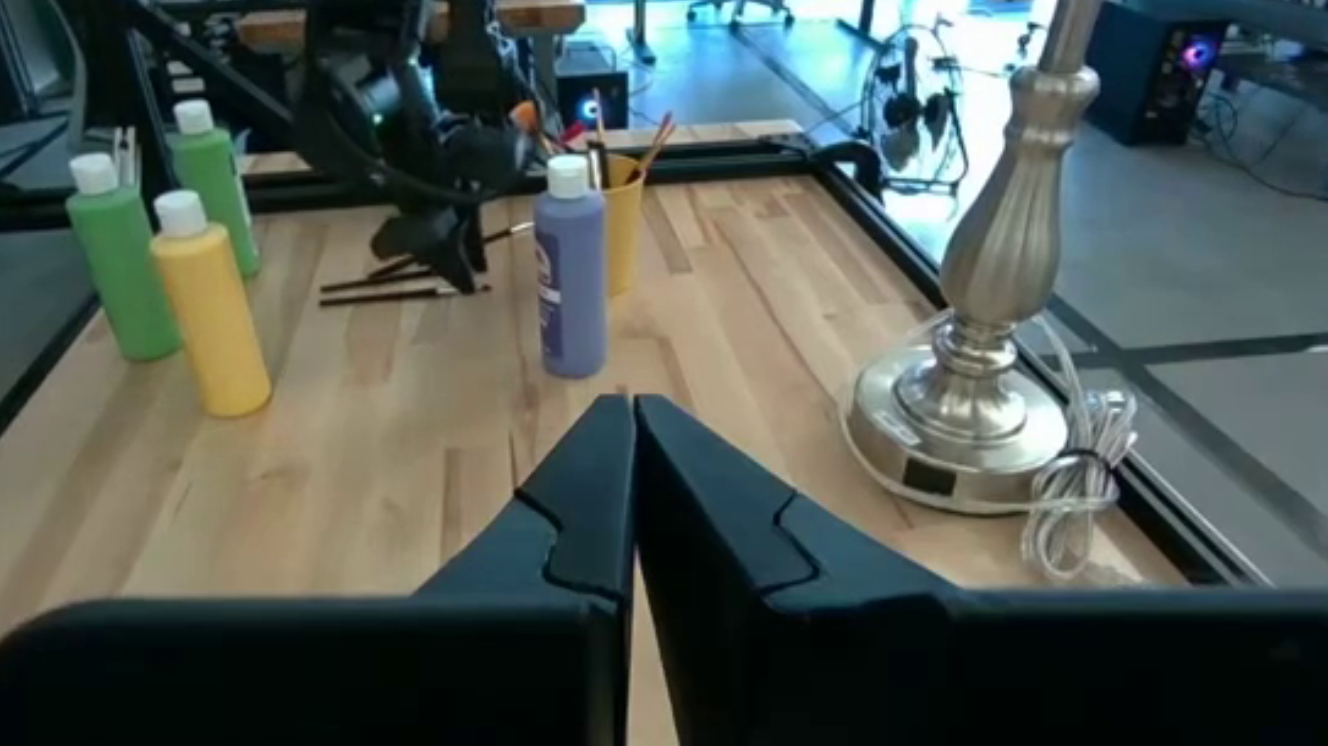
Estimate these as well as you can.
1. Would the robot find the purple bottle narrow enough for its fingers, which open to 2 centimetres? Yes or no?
no
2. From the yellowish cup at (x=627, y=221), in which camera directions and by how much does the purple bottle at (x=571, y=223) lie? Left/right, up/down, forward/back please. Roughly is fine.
left: 5 centimetres; down: 1 centimetre; back: 13 centimetres
